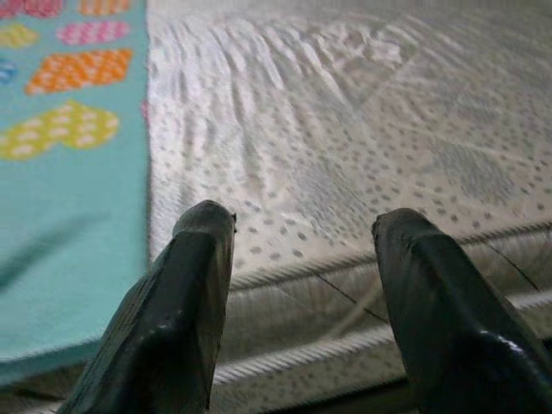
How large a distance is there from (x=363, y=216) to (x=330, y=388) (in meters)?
0.188

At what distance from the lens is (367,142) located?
390 mm

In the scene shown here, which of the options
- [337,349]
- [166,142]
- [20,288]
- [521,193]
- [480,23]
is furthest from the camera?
[480,23]

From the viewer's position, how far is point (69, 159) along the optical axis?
360mm

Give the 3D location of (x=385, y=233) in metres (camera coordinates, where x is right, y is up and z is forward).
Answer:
(0.029, -0.008, 0.092)

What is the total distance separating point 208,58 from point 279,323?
1.470 feet

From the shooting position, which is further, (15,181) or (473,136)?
(473,136)

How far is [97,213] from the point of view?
11.85 inches

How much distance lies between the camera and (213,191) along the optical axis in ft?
1.085

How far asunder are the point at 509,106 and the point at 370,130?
20.0cm

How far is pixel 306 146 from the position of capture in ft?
1.259

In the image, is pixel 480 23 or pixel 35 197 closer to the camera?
pixel 35 197

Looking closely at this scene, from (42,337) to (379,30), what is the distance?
68.8 cm

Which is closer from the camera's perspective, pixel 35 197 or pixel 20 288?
pixel 20 288

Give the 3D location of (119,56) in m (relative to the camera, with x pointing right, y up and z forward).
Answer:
(-0.250, 0.235, 0.560)

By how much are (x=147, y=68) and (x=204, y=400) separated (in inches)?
21.55

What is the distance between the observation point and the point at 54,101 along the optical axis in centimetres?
45.2

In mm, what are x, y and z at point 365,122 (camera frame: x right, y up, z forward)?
(106, 96, 419)

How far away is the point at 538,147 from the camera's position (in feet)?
1.268

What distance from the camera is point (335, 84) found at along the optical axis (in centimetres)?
49.1

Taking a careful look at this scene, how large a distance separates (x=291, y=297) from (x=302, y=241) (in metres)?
0.047

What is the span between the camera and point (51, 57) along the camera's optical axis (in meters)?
0.557

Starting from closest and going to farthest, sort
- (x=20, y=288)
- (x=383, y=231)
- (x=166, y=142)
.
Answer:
(x=383, y=231), (x=20, y=288), (x=166, y=142)
